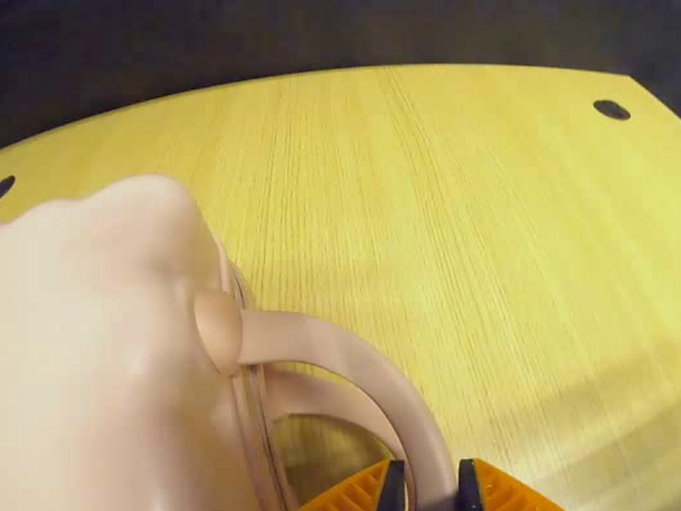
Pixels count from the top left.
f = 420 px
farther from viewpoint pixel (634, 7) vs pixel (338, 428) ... pixel (634, 7)
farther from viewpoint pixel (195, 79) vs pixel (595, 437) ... pixel (195, 79)
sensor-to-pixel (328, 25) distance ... 42.7 centimeters
